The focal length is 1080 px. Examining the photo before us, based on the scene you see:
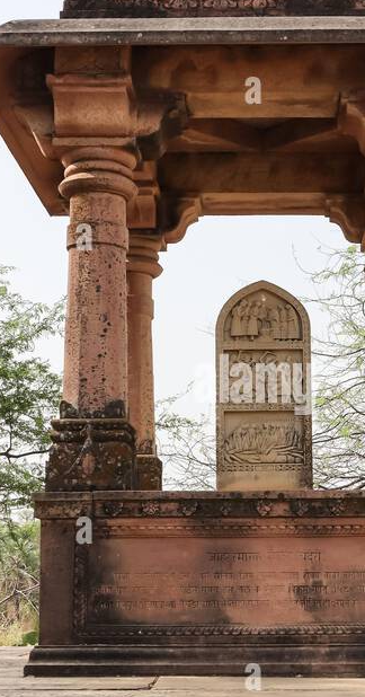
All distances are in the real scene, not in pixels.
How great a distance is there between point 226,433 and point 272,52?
94.7 inches

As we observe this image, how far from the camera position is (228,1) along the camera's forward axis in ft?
20.0

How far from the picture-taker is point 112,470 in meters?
5.42

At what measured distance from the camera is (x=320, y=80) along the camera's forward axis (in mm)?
5875

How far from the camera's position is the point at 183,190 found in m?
7.60

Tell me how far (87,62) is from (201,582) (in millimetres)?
2700

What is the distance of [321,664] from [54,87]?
3186 millimetres

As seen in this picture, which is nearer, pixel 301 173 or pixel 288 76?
pixel 288 76

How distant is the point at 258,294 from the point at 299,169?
3.64 feet

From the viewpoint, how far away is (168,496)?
5314 millimetres

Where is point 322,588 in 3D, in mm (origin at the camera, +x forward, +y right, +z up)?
(5203, 687, -1175)

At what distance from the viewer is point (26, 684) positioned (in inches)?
189

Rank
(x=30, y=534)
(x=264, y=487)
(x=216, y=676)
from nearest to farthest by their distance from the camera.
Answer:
(x=216, y=676)
(x=264, y=487)
(x=30, y=534)

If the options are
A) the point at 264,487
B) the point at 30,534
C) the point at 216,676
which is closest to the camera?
the point at 216,676

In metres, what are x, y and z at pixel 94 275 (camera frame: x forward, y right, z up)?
(5.67, -0.45, 0.37)

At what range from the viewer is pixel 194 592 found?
5239 millimetres

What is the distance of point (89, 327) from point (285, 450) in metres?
1.90

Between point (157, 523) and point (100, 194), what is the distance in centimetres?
175

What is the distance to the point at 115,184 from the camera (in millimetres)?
5782

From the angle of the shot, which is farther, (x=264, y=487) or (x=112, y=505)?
(x=264, y=487)

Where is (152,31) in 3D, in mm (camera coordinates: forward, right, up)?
(5557, -143, 1573)

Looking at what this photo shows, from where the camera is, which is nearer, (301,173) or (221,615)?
(221,615)

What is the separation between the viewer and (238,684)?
15.5ft
